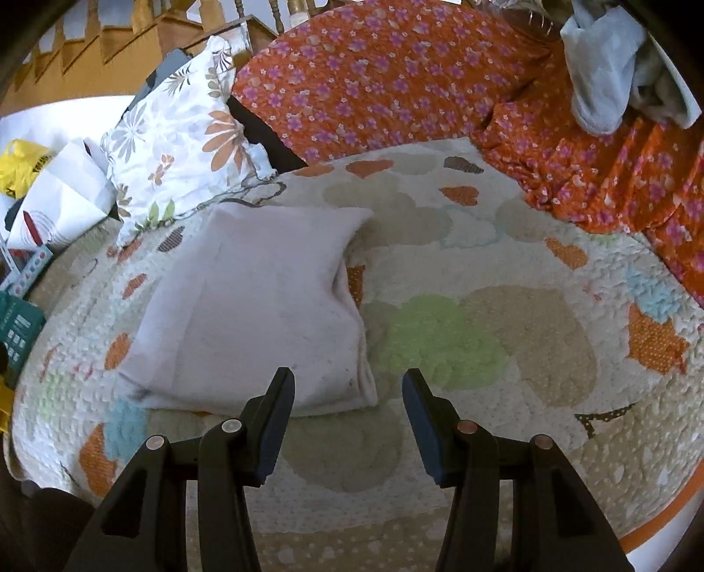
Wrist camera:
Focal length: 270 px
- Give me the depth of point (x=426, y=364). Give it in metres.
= 0.180
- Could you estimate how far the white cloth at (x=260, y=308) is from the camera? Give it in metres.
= 0.196
